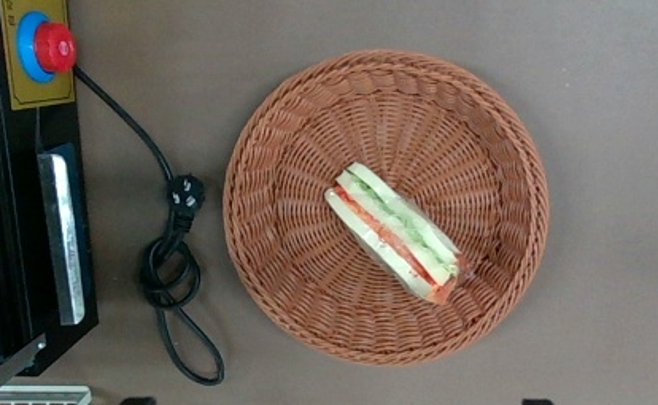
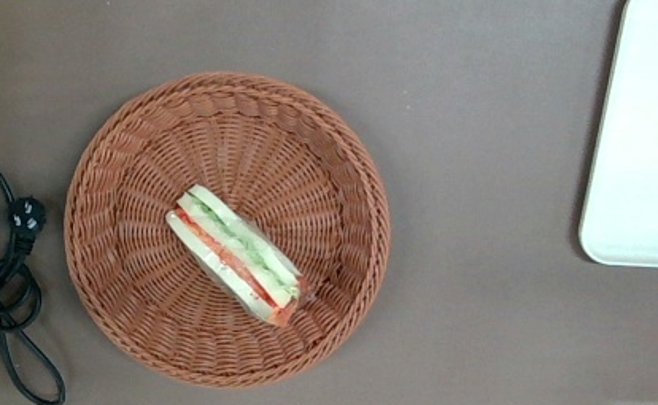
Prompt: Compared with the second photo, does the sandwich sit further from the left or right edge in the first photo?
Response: left

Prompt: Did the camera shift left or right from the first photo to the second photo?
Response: right

